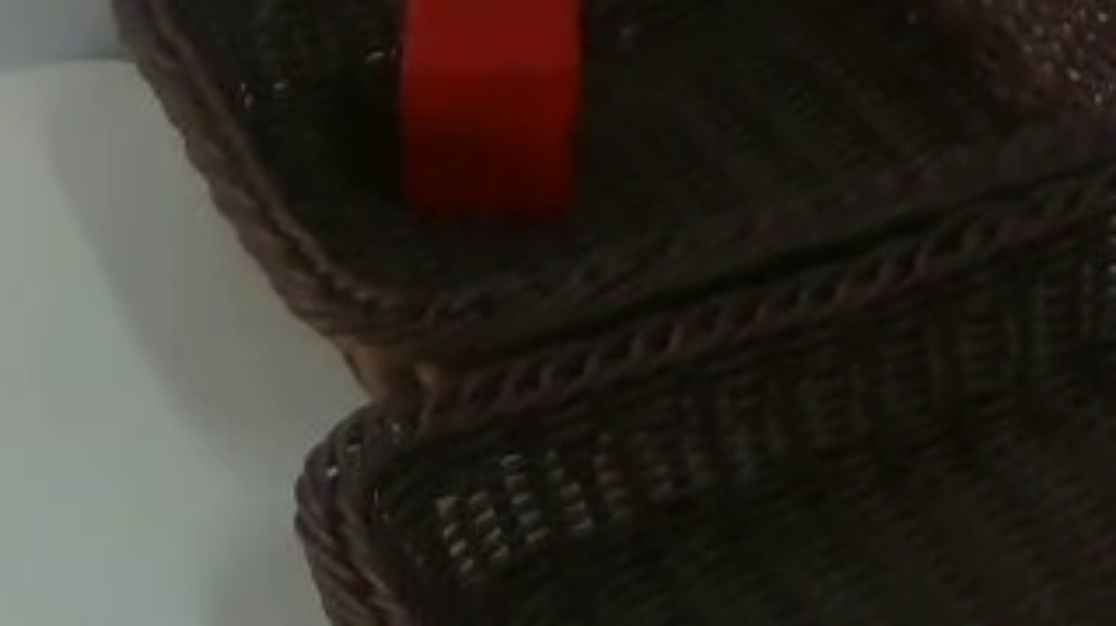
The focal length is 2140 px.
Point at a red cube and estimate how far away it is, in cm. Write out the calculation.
Location: (488, 85)
Edges: (400, 90), (582, 90)
Size in the image = 582 - 400 = 182 px
Actual size: about 5.0 cm
Depth = focal length * actual size / size in the image = 2140 * 5.0 / 182 = 58.8 cm
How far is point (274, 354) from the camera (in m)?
0.613
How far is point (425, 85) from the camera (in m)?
0.587
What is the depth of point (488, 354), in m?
0.522
